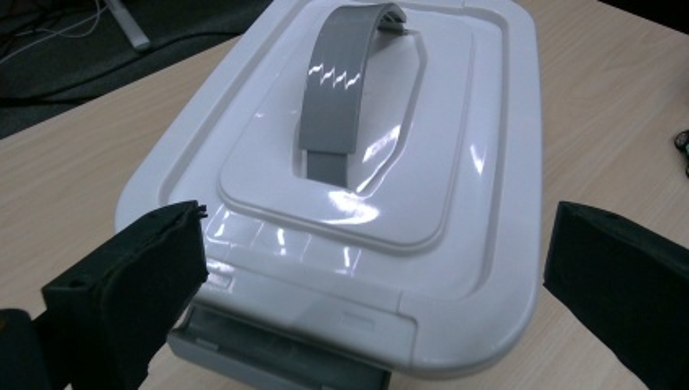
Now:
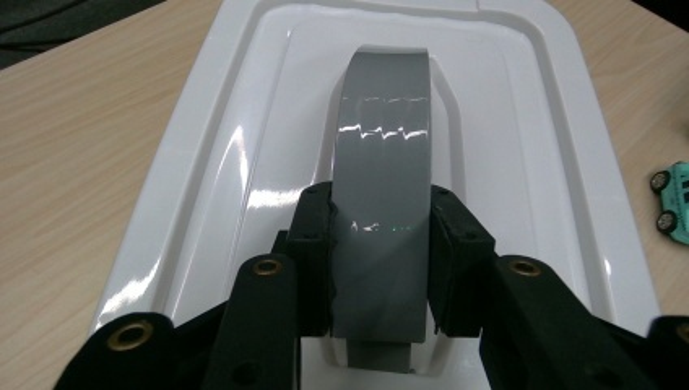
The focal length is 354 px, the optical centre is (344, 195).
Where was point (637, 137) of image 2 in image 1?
[656, 110]
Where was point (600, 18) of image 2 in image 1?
[608, 27]
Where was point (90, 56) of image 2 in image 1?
[195, 70]
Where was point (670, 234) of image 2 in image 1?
out of view
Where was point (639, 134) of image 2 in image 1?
[657, 108]
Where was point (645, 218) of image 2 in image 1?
[675, 169]
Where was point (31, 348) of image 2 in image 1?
hidden
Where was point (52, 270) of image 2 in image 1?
hidden
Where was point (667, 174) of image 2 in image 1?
[687, 132]
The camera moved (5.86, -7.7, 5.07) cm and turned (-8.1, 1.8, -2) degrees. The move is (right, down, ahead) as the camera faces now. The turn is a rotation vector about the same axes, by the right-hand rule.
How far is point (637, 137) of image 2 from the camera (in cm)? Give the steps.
In image 1: (656, 110)
Lens distortion: small
With the camera's turn undone = (656, 110) rotated by (8.1, -1.8, 2) degrees = (653, 69)
Shift in y = 69 − 137 = -68 px
Pixels from centre = 69 − 195 = -126 px
Depth = (focal length × move down − pixels from centre × move ahead) ÷ shift = (354 × (-7.7) − (-126) × 5.07) ÷ (-68) = (-2725.8 − (-638.82)) ÷ (-68) = -2086.98 ÷ (-68) = 30.7 cm
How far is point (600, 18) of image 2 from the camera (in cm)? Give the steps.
In image 1: (608, 27)
Lens distortion: small
With the camera's turn undone = (608, 27) rotated by (8.1, -1.8, 2) degrees = (618, -24)
Shift in y = -24 − 18 = -42 px
Pixels from centre = -24 − 195 = -219 px
Depth = (focal length × move down − pixels from centre × move ahead) ÷ shift = (354 × (-7.7) − (-219) × 5.07) ÷ (-42) = (-2725.8 − (-1110.33)) ÷ (-42) = -1615.47 ÷ (-42) = 38.5 cm
